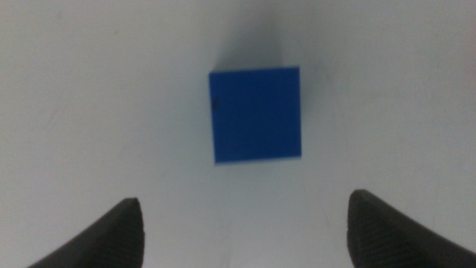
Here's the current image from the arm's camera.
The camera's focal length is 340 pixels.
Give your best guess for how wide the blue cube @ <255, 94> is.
Around 48 mm across.

